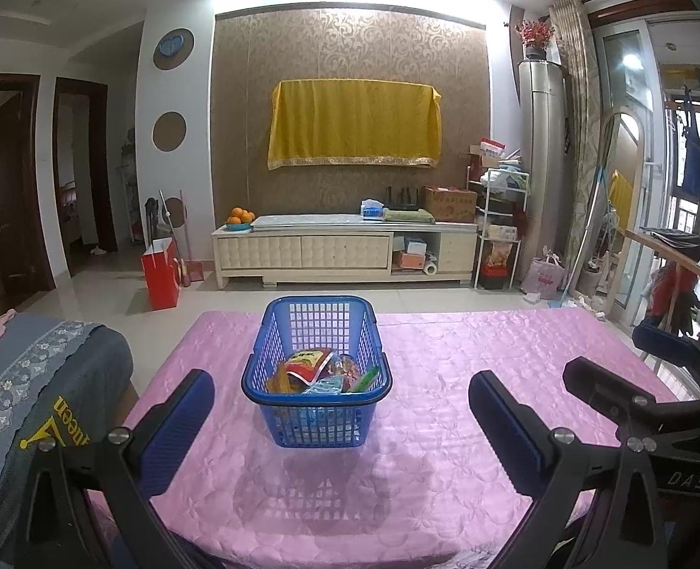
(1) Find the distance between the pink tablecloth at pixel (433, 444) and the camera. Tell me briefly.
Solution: Looks like 0.36 meters.
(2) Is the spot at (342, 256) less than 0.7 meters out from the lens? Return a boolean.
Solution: False
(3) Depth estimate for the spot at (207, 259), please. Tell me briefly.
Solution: Approximately 1.95 meters.
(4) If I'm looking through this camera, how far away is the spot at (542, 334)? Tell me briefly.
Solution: About 0.59 meters from the camera.
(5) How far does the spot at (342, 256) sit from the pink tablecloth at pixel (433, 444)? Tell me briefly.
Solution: About 1.43 meters, straight-line.
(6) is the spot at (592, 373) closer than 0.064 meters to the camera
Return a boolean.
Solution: False
